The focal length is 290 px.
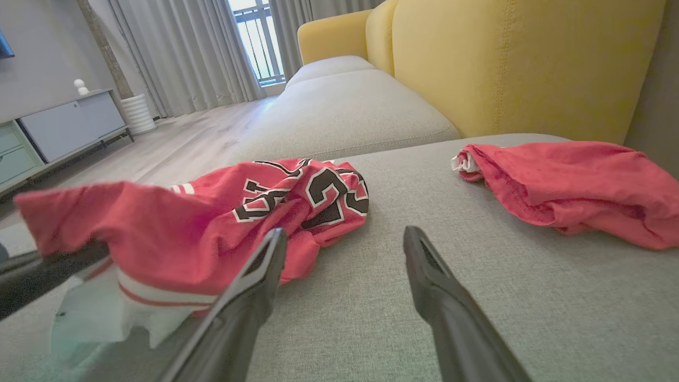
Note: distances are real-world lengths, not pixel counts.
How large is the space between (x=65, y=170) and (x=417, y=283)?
3.15 metres

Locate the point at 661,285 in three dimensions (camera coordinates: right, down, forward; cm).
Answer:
(21.6, 6.2, 17.6)

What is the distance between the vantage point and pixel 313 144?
0.64 m

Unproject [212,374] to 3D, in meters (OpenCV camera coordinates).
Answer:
(-0.026, 0.037, 0.055)

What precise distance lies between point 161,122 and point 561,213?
4.04 metres

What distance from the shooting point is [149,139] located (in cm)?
273.5

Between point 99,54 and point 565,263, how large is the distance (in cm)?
405.3

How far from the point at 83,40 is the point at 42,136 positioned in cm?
148.8

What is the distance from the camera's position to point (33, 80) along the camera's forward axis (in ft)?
7.32

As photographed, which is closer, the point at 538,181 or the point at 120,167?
the point at 538,181

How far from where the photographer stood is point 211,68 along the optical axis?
355.4 centimetres

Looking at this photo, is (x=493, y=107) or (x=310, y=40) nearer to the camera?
(x=493, y=107)

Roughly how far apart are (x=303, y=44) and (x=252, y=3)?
129.0cm

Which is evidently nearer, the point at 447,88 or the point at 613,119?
the point at 613,119

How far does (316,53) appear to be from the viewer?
2.67m

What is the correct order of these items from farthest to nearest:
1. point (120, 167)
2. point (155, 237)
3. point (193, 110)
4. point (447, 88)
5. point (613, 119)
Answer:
point (193, 110), point (120, 167), point (447, 88), point (613, 119), point (155, 237)

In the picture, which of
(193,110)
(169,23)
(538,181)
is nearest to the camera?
(538,181)

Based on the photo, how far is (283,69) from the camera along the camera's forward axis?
3568 mm

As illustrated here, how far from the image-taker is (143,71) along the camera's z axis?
3.50 metres

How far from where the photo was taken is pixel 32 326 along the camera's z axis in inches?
8.91

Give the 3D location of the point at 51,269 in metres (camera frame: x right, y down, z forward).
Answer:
(-0.145, 0.039, 0.137)

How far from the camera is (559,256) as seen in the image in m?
0.21

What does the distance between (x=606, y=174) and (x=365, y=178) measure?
0.750ft
